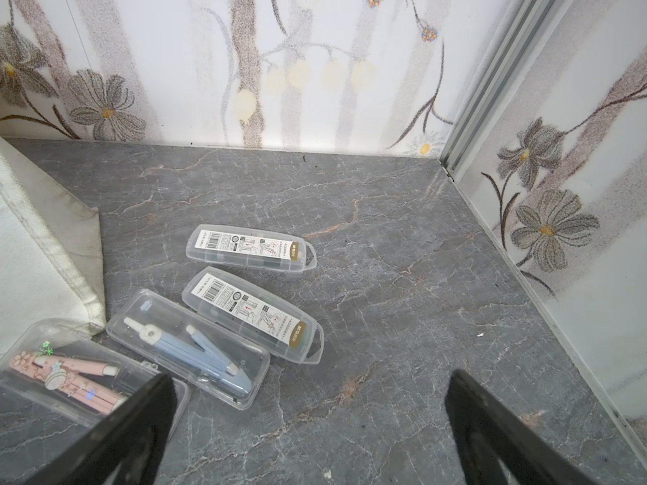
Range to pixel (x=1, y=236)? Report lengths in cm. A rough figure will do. 17 centimetres.
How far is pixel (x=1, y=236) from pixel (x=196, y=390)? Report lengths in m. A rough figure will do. 0.17 metres.
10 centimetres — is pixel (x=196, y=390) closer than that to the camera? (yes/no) No.
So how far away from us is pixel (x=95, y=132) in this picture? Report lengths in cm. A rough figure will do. 41 centimetres.
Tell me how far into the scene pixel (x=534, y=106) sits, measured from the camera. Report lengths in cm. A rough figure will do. 41 centimetres.
